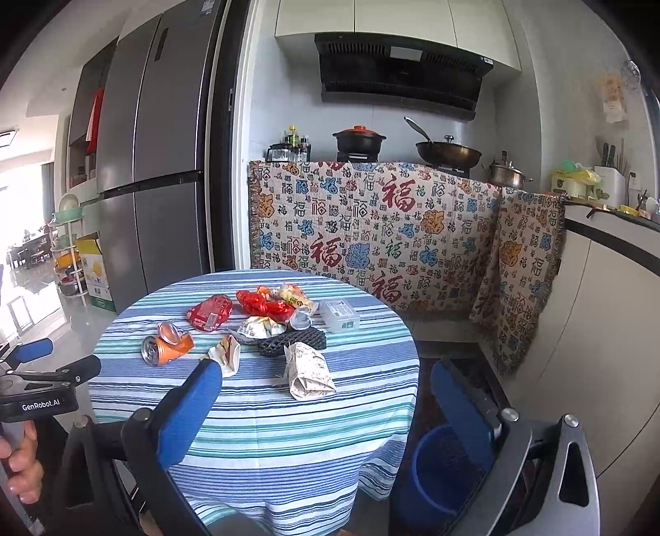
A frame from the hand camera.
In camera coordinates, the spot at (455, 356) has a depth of 110 centimetres.
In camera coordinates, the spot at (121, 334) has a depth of 40 centimetres.
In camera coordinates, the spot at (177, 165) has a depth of 84 centimetres.
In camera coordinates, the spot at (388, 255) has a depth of 93 centimetres.
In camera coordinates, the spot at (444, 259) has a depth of 90 centimetres.
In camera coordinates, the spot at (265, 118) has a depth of 92 centimetres.
